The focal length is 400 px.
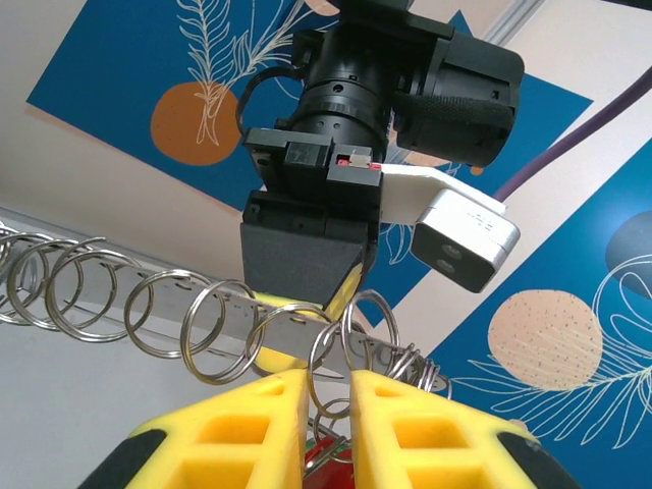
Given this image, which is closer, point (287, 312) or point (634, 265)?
point (287, 312)

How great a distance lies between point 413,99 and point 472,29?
72.6 centimetres

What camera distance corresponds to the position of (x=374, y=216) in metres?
0.189

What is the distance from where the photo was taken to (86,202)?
692 mm

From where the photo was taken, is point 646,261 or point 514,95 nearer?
point 514,95

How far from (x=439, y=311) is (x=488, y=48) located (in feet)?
2.063

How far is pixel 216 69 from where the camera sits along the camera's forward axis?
2.167 ft

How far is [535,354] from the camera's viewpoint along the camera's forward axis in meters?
0.670

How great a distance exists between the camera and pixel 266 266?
0.181 metres

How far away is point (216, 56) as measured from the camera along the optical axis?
2.124 feet

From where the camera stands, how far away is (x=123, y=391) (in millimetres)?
457

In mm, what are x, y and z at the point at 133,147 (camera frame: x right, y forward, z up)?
(-321, 672, 164)

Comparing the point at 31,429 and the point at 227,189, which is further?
the point at 227,189

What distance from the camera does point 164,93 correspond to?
643 millimetres

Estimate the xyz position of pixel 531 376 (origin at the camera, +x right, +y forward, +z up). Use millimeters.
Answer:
(346, 664, -220)

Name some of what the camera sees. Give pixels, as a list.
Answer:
- red key [324, 454]

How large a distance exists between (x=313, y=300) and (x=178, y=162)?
63.6 centimetres

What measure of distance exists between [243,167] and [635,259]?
69.8cm
